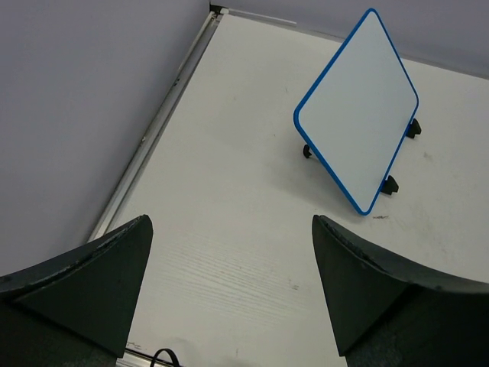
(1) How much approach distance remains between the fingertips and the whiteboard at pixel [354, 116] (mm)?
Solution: 295 millimeters
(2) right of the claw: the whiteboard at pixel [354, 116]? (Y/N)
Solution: Y
